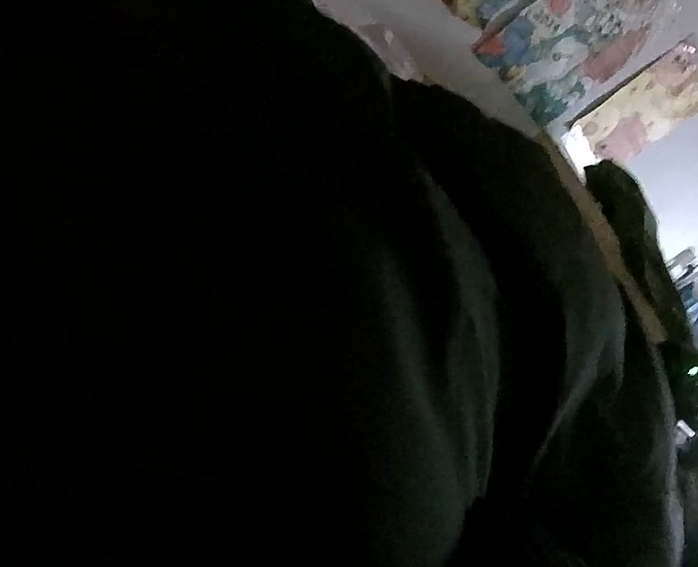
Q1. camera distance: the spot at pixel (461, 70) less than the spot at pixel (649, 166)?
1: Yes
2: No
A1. 1

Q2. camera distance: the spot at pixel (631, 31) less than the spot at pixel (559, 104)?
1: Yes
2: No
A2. 1

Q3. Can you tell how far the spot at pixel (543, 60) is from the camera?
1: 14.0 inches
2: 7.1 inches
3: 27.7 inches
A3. 3

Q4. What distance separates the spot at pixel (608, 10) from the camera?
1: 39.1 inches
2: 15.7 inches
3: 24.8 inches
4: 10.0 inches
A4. 3

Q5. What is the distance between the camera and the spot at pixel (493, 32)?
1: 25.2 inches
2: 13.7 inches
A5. 1

